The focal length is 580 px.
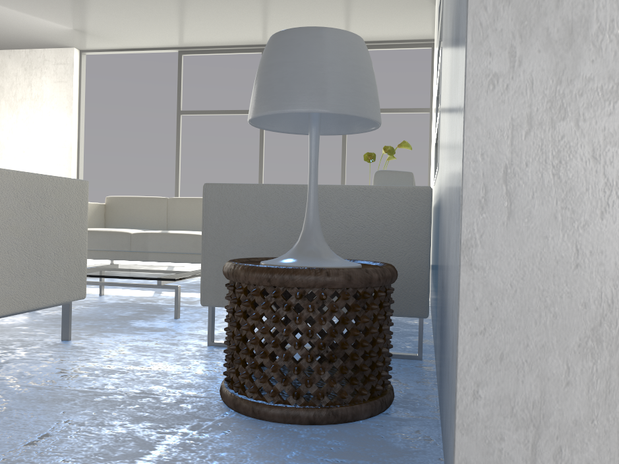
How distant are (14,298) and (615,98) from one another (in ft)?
5.55

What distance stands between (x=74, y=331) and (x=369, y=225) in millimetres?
1279

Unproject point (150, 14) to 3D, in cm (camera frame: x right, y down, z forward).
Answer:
(-157, -216, 580)

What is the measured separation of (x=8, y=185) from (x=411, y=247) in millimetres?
1263

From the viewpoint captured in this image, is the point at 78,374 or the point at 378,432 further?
the point at 78,374

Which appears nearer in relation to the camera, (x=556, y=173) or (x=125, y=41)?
(x=556, y=173)

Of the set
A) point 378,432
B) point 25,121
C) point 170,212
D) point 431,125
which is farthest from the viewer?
point 25,121

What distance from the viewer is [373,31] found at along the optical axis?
614 cm

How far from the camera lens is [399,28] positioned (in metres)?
6.01

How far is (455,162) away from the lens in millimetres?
1035

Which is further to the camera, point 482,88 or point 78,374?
point 78,374

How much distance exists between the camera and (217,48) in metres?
6.79

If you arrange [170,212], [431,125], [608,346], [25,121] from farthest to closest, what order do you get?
[25,121] > [431,125] > [170,212] > [608,346]

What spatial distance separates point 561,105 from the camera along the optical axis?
812mm

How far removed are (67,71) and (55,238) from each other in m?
5.79

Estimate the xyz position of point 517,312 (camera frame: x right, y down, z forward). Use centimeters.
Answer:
(29, 11, 82)

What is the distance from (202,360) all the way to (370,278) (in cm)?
81

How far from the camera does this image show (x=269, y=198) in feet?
6.66

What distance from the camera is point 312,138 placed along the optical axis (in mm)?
1513

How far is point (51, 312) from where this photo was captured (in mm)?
2800

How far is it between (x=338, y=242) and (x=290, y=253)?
51 centimetres

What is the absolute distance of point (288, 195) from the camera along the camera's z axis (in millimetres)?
2018

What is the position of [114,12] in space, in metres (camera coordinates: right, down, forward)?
(-1.92, -2.17, 5.78)
